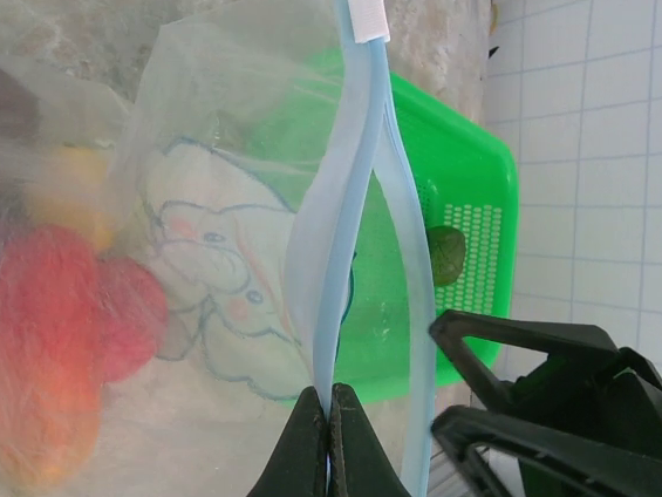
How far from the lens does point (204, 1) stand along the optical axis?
1.151 feet

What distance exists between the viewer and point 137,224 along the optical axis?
308mm

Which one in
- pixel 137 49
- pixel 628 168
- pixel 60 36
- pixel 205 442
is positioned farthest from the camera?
pixel 628 168

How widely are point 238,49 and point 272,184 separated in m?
0.113

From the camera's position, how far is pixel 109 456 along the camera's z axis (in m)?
0.306

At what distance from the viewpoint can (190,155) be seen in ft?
1.099

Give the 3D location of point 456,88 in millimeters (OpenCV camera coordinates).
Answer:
(172, -219, 634)

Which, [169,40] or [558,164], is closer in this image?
[169,40]

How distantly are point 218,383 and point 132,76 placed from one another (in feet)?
0.770

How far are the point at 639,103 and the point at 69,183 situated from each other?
704mm

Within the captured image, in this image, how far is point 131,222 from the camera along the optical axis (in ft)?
1.001

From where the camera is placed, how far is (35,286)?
0.253 m

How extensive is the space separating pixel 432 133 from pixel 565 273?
1.255 ft

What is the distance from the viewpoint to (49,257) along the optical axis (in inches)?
10.13

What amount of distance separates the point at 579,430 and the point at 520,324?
56 millimetres

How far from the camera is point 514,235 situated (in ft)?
1.836

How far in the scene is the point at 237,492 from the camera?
36.8 centimetres

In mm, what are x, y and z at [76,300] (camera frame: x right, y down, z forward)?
(-150, 31, 266)

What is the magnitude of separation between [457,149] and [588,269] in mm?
327

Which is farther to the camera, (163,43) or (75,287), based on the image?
(163,43)

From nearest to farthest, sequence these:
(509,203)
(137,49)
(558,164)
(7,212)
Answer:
(7,212) < (137,49) < (509,203) < (558,164)

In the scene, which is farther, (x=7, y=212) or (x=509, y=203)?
(x=509, y=203)

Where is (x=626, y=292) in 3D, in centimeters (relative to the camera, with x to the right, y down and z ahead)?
(41.4, 6.2, 64.7)
